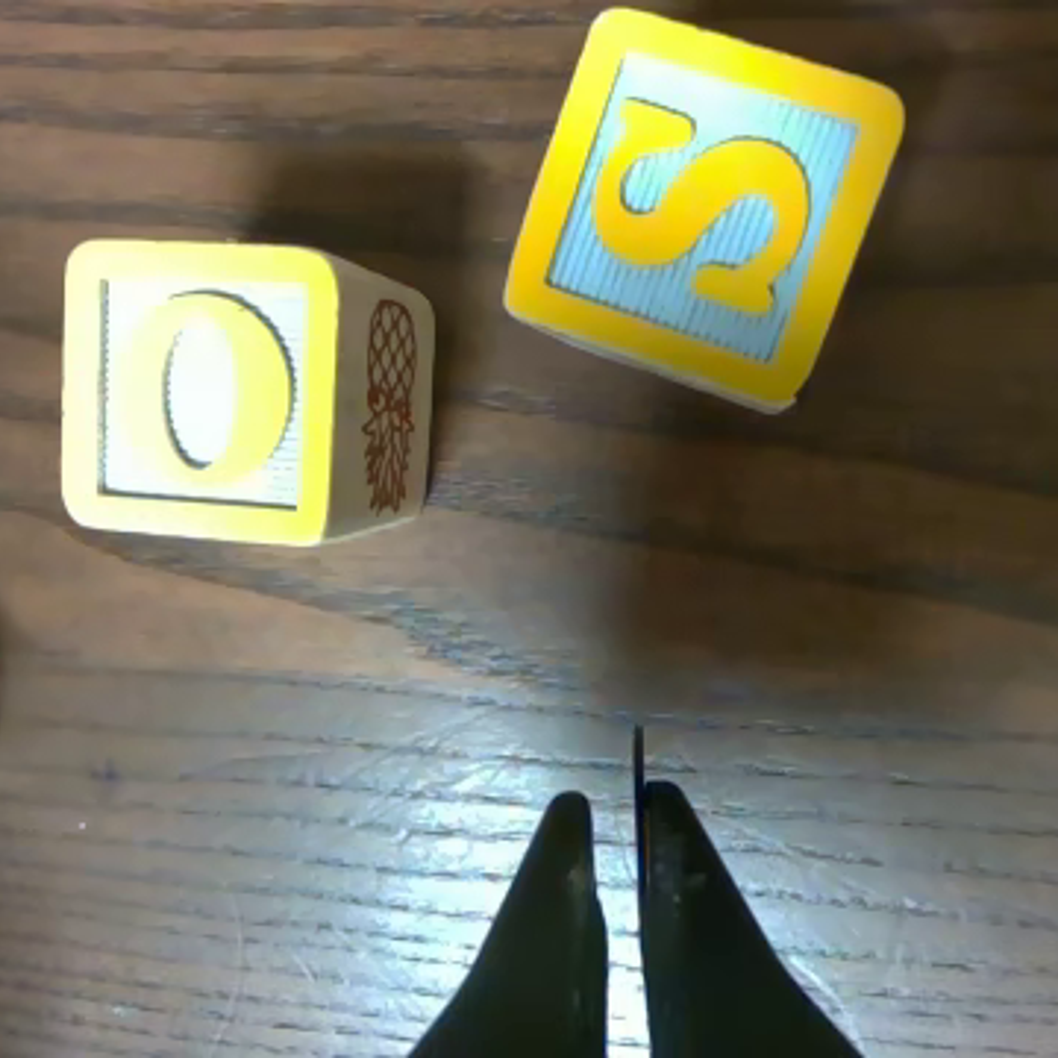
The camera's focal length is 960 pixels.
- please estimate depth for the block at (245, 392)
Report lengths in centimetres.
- That's 9.5 cm.
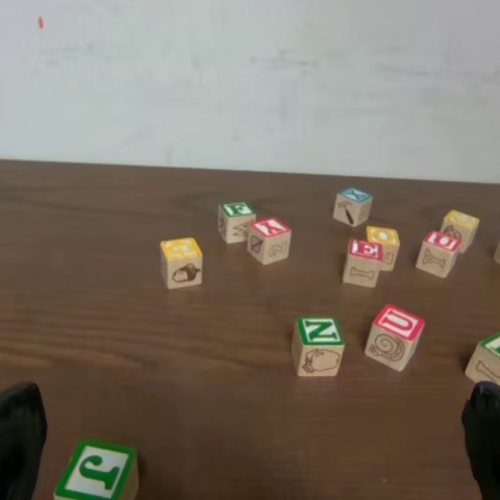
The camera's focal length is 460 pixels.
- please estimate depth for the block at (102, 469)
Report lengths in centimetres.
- That's 21.9 cm.
